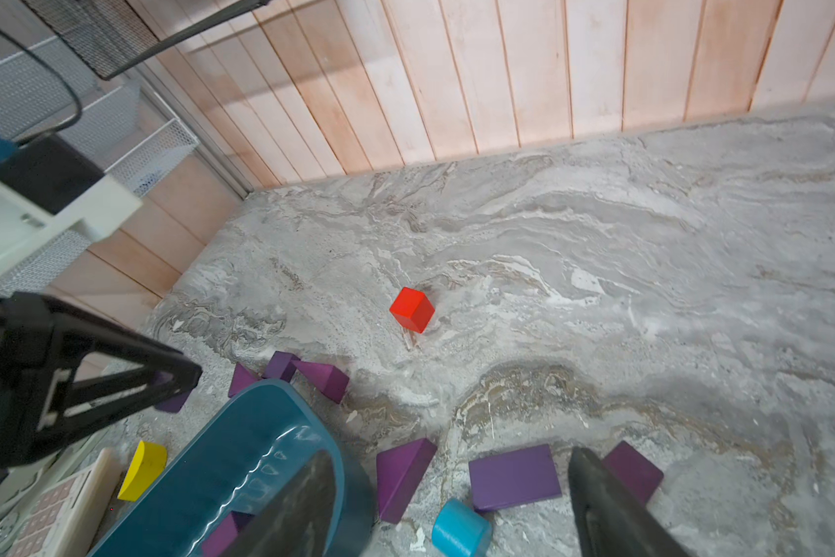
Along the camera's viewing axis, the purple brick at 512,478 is 9.1 in out.
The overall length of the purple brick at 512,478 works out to 2.4 in.
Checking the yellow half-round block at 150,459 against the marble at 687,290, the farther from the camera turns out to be the yellow half-round block.
